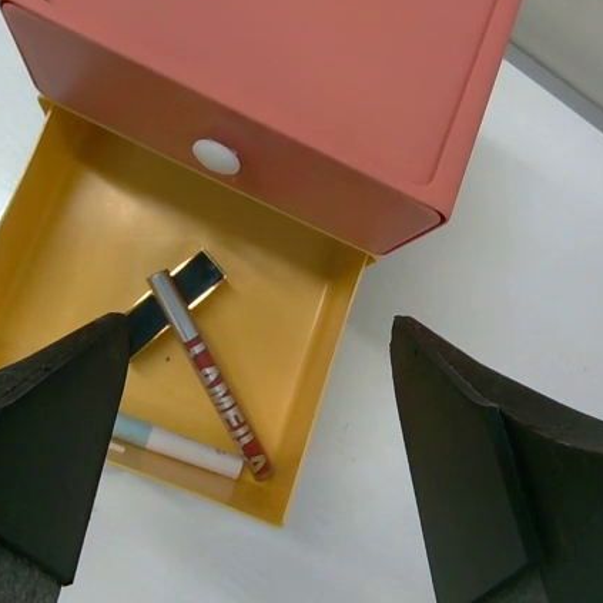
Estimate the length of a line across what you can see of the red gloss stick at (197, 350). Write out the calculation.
Real size: about 13.1 cm
Opposite edges: (156, 272), (265, 478)
Apparent size = sqrt((265 - 156)^2 + (478 - 272)^2) = 233 px
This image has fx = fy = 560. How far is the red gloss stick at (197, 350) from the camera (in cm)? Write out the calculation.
Distance from the camera = focal length * real size / apparent size = 560 * 13.1 / 233 = 31.5 cm
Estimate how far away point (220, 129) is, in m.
0.227
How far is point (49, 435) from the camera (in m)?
0.100
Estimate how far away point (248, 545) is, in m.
0.376
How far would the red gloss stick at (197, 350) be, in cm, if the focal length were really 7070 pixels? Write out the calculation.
Distance from the camera = focal length * real size / apparent size = 7070 * 13.1 / 233 = 397.5 cm
